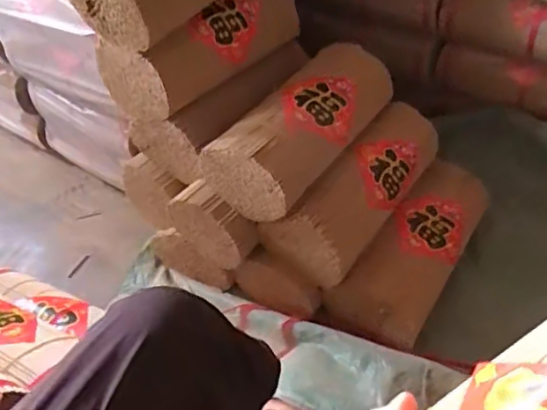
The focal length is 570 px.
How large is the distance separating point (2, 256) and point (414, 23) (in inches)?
36.46

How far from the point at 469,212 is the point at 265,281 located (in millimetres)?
358

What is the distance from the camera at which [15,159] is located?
1346 millimetres

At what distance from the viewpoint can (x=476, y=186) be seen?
0.97 meters

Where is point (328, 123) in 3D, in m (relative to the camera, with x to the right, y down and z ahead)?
(0.082, -0.120, 0.824)

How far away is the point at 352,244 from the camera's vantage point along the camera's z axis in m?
0.81

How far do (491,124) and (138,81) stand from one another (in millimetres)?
681

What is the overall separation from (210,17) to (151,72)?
0.14 metres

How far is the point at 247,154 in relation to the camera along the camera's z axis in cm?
76.5

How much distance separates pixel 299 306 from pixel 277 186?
0.795ft

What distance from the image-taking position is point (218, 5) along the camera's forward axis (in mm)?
860

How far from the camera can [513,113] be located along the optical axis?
1.04 metres

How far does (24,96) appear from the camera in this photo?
1171 mm

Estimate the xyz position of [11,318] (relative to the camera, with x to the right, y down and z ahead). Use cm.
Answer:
(-32.3, 14.1, 72.6)

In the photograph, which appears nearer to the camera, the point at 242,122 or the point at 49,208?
the point at 242,122

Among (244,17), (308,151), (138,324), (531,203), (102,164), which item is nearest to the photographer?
(138,324)

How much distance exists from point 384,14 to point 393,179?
468 millimetres

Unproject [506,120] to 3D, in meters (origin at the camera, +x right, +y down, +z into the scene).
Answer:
(0.446, -0.162, 1.057)

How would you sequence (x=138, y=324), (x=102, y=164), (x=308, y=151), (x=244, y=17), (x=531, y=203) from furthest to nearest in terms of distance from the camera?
(x=102, y=164) → (x=531, y=203) → (x=244, y=17) → (x=308, y=151) → (x=138, y=324)

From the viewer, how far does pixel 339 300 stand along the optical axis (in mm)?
850

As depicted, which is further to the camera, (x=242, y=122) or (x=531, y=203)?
(x=531, y=203)

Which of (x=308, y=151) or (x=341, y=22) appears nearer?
(x=308, y=151)

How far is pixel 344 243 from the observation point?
81.0 centimetres
